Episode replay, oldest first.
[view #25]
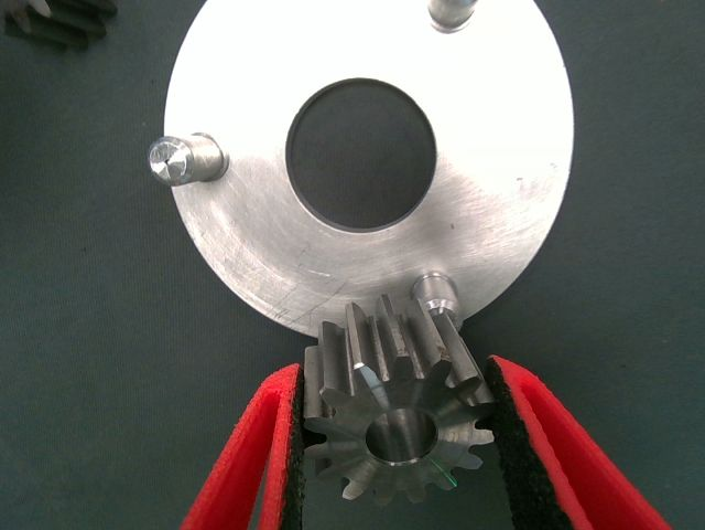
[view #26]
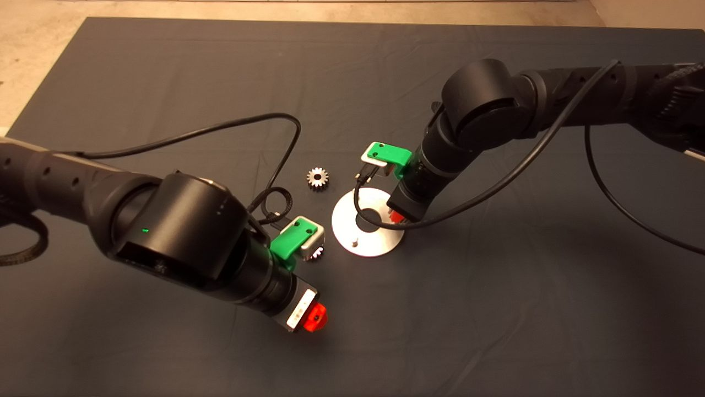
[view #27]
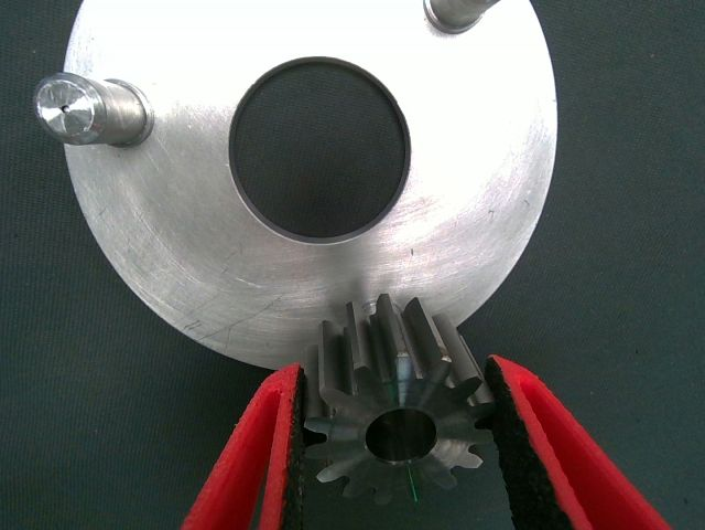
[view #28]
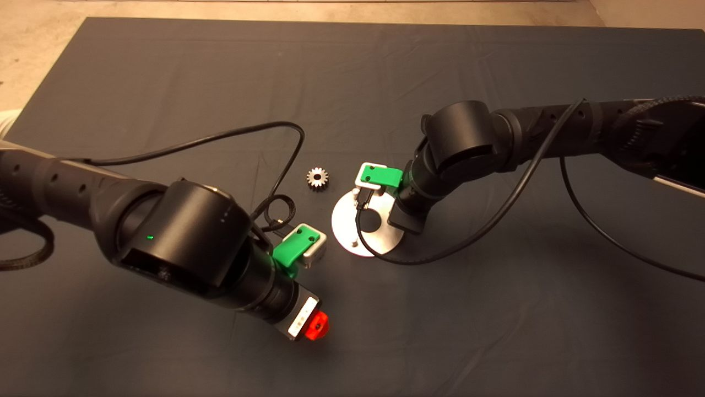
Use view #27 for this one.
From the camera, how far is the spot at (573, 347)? 5.9 inches
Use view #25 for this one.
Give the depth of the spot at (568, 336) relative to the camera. 6.3 inches
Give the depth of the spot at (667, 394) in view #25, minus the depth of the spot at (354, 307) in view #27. 2.4 inches
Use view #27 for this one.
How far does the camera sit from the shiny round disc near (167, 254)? 4.9 inches
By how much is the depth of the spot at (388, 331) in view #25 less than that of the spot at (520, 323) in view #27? 2.2 inches
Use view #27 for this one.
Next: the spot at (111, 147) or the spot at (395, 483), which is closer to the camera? The spot at (395, 483)
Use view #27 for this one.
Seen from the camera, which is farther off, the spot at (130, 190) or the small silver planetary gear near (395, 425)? The spot at (130, 190)
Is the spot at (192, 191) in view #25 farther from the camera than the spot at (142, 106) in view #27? Yes
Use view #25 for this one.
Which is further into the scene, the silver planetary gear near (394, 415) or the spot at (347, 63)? The spot at (347, 63)
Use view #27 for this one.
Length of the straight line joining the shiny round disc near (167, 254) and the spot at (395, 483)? 3.5 inches
